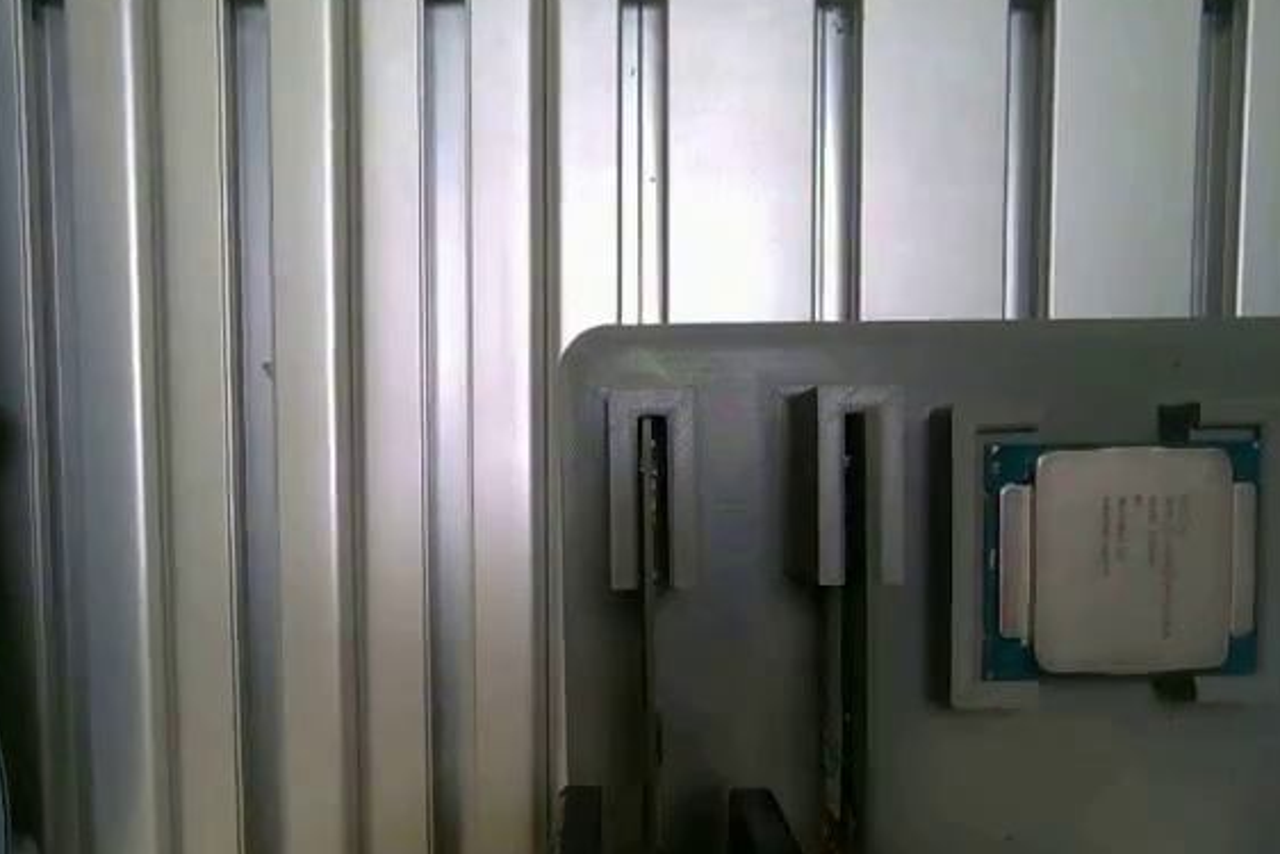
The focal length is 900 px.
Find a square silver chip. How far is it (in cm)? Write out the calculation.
Pixel: (1135, 520)
Opposite edges: (1133, 447), (1133, 672)
Apparent span = 672 − 447 = 225 px
True span ≈ 4.2 cm
Distance from the camera = focal length × true span / apparent span = 900 × 4.2 / 225 = 16.8 cm
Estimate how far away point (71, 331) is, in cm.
18.5
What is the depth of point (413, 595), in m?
0.189
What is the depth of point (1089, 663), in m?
0.167
